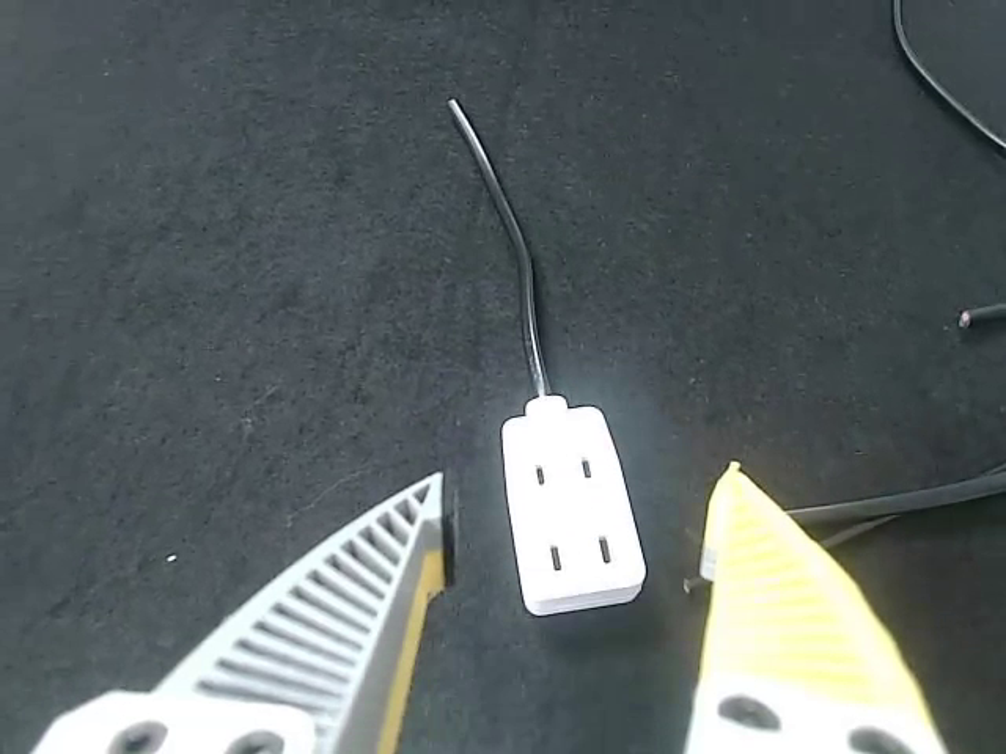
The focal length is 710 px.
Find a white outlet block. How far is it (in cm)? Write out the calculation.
Position in the image: (569, 511)
Edge pixels: (553, 396), (588, 608)
Apparent size = √((588 - 553)² + (608 - 396)²) = 215 px
True size ≈ 5.5 cm
Depth = focal length × true size / apparent size = 710 × 5.5 / 215 = 18.2 cm
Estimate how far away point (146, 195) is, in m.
0.249
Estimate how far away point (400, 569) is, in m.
0.098
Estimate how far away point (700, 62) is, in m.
0.268
